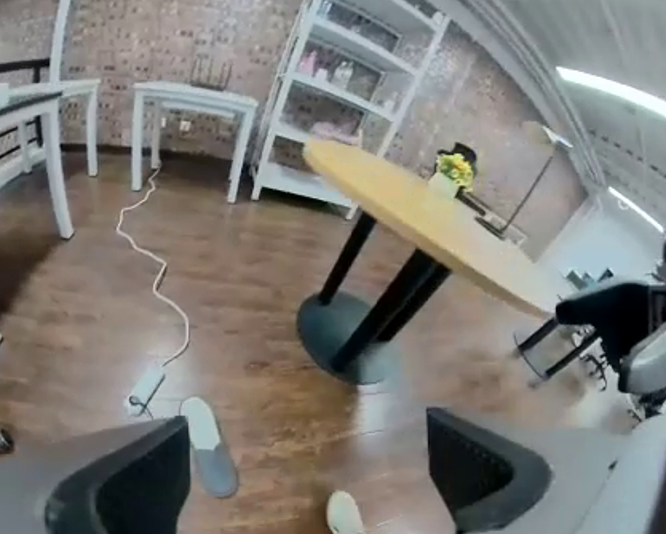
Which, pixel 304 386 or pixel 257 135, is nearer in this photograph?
pixel 304 386

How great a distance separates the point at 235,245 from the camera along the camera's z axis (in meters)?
1.688

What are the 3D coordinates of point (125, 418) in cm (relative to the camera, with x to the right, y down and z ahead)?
(-80.3, 57.2, 62.1)

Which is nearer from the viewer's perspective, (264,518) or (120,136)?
(264,518)

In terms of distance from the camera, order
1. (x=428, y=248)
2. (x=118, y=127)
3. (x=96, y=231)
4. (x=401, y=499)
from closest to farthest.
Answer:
1. (x=428, y=248)
2. (x=401, y=499)
3. (x=96, y=231)
4. (x=118, y=127)

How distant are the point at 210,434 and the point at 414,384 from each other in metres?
1.195

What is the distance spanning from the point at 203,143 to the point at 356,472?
3.322 m

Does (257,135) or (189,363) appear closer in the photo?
(189,363)

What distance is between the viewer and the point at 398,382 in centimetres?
133.6

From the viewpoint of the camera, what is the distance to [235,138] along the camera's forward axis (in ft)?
8.511

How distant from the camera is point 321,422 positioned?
38.26 inches

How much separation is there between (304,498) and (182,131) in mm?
3382

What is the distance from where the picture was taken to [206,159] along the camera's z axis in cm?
261.9

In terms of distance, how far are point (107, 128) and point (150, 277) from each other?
7.808 feet

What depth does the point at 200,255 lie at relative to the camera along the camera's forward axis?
1.466 m

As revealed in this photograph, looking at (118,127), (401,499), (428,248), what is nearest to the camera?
(428,248)

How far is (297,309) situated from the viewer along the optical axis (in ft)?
4.814

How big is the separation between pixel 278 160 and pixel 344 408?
2.786 m

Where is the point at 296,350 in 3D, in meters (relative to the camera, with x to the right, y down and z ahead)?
(-0.192, 0.448, 1.224)

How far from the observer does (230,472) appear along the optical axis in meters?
0.644

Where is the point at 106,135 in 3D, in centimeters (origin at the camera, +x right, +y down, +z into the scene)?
(-252.7, -164.4, 195.3)

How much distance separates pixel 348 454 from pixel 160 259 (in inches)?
60.13

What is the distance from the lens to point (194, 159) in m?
2.558
